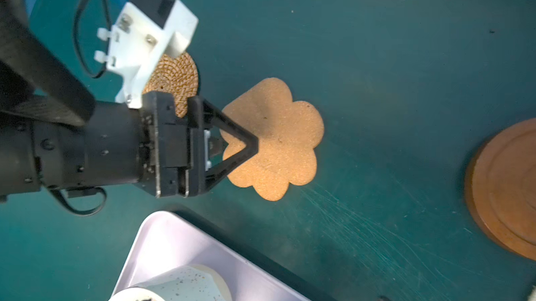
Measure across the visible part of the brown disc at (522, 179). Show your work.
Real span ≈ 10.1 cm
Edges: (522, 122), (522, 255)
Span in pixels = 255 - 122 = 133 px
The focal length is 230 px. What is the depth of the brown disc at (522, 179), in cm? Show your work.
Depth = focal length · real span / span in pixels = 230 · 10.1 / 133 = 17.5 cm
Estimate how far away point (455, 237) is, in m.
0.200
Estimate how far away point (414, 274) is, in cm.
20.6
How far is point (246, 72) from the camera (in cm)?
27.1
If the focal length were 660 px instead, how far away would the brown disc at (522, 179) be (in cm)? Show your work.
Depth = focal length · real span / span in pixels = 660 · 10.1 / 133 = 50.1 cm
